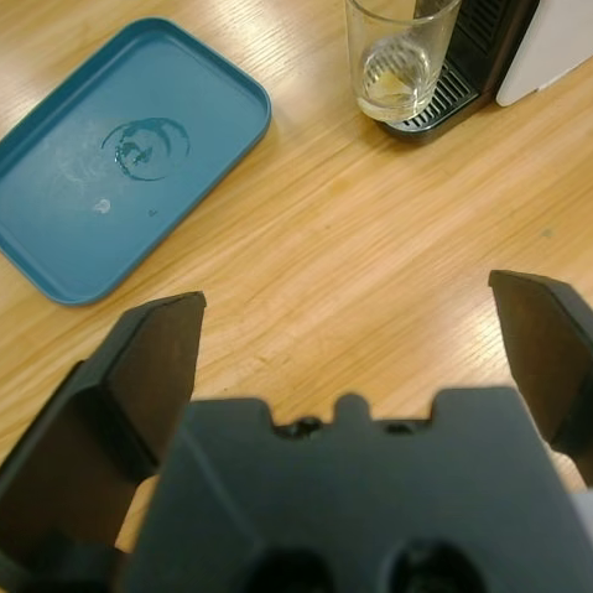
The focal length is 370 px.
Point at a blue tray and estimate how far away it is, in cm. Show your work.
Location: (112, 160)
Opposite edges: (11, 260), (217, 54)
Size in pixels = √((217 − 11)² + (260 − 54)²) = 291 px
Real size ≈ 24.1 cm
Depth = focal length × real size ÷ size in pixels = 370 × 24.1 ÷ 291 = 30.6 cm
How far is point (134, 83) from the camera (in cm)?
32.1
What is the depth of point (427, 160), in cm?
30.5
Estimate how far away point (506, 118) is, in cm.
31.1
